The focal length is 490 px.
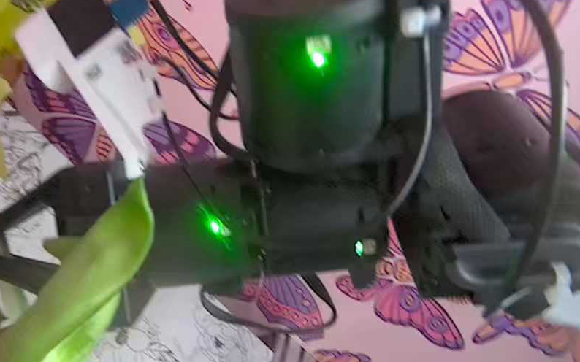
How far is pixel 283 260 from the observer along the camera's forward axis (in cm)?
21.9

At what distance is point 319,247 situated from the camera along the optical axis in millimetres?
218

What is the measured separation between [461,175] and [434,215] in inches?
0.70

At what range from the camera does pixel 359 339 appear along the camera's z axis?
769mm

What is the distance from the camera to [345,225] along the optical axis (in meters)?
0.213

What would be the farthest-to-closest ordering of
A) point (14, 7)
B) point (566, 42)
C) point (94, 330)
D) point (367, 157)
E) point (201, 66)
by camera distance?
1. point (201, 66)
2. point (566, 42)
3. point (14, 7)
4. point (367, 157)
5. point (94, 330)

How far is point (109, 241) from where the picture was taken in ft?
0.436

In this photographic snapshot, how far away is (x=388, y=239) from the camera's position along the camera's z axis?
222 millimetres

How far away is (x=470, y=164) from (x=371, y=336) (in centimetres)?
57.6

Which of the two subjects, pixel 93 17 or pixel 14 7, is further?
pixel 14 7

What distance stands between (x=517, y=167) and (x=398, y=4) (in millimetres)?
89

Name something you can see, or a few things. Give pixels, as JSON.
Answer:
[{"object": "green scale", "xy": [82, 287]}]

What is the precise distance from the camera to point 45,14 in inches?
8.28

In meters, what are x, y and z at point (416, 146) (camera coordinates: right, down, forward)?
(0.043, -0.012, 0.200)

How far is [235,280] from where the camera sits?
0.729 feet

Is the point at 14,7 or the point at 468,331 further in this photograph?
the point at 468,331

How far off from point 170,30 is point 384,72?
0.487 m

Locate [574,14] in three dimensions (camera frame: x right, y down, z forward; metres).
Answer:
(0.257, -0.148, 0.562)
